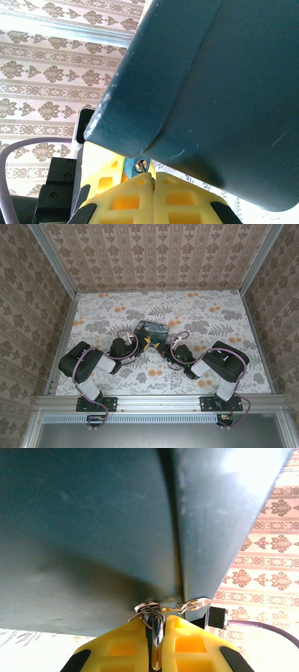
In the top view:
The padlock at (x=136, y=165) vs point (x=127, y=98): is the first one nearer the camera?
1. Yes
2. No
2. No

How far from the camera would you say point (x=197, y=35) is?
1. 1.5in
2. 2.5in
2. 2.5in

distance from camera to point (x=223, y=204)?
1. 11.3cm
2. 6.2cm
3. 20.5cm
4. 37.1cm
2. 6.2cm

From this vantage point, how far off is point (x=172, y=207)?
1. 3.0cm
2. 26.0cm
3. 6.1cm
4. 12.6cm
3. 6.1cm

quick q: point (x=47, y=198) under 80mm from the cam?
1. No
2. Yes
1. No

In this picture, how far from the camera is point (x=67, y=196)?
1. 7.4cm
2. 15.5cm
2. 15.5cm

